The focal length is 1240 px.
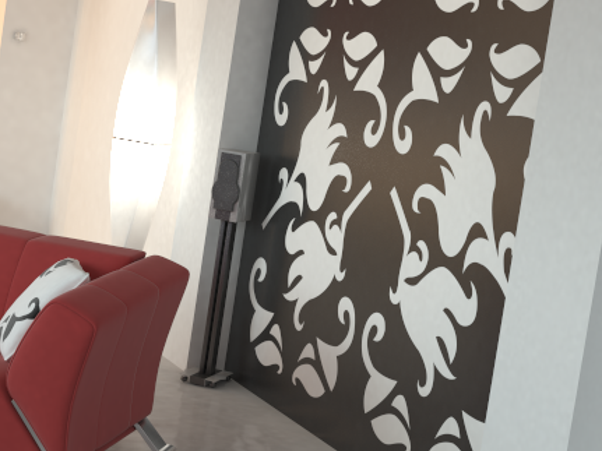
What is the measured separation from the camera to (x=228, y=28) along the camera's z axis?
598 cm

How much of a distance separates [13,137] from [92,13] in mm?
1065

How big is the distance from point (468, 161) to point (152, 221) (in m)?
3.12

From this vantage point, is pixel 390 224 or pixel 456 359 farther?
pixel 390 224

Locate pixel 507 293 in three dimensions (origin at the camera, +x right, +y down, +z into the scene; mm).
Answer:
(650, 215, 3870)

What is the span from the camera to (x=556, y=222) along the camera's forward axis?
3.68 metres

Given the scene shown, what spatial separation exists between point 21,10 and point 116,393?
4987 millimetres

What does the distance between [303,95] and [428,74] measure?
40.5 inches

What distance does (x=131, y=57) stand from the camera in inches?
250

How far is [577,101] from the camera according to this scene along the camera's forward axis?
3638 millimetres

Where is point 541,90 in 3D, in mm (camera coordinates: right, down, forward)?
(745, -420, 3796)

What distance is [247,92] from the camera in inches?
236

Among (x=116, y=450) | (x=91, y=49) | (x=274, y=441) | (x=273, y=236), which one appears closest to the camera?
(x=116, y=450)

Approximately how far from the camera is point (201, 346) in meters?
6.10

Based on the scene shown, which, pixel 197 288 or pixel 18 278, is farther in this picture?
pixel 197 288

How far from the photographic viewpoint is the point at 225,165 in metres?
5.75

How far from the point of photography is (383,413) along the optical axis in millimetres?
4836

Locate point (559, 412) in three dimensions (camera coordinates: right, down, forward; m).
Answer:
(0.76, 0.55, 3.61)

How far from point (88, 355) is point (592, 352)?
5.13 feet

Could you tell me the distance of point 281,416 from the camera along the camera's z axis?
18.2ft

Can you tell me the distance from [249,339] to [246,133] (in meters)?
0.99

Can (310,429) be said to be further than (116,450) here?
Yes

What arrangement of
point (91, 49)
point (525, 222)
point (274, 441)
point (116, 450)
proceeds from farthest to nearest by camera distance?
point (91, 49) > point (274, 441) > point (116, 450) > point (525, 222)
